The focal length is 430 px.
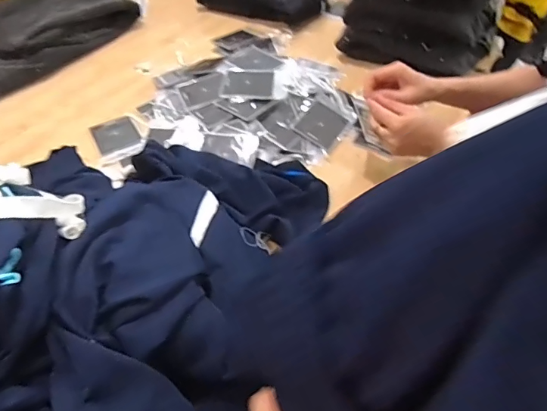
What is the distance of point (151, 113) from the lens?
33.48 inches

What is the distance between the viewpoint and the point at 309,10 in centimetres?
116.7

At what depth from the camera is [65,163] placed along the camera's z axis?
0.668 meters

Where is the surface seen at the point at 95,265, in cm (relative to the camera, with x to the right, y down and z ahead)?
(-20.0, 6.7, 48.7)

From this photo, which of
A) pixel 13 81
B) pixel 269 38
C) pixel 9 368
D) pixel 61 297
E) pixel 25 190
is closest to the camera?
pixel 9 368

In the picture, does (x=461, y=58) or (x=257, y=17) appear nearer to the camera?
(x=461, y=58)

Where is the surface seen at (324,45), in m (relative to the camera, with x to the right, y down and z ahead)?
(0.125, -0.395, 1.058)

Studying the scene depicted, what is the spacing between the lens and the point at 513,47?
120.4 cm

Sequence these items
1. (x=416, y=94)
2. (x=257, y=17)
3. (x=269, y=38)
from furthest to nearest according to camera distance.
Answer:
(x=257, y=17)
(x=269, y=38)
(x=416, y=94)

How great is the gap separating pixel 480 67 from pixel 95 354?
97.0 cm

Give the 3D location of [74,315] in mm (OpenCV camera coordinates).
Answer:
(-205, 113, 447)

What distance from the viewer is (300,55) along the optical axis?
3.562ft

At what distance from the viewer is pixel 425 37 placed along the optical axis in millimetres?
935

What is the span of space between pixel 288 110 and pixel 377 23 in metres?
0.326

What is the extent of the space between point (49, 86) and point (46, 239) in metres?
0.543

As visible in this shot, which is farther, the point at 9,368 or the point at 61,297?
the point at 61,297

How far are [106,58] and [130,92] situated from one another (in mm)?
156

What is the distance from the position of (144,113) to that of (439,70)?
2.140ft

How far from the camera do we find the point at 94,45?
102.8cm

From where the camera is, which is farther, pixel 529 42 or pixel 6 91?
pixel 529 42

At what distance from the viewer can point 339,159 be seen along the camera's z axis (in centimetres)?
78.4

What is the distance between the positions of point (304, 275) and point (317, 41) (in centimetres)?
100.8

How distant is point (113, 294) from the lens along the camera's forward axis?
1.539ft
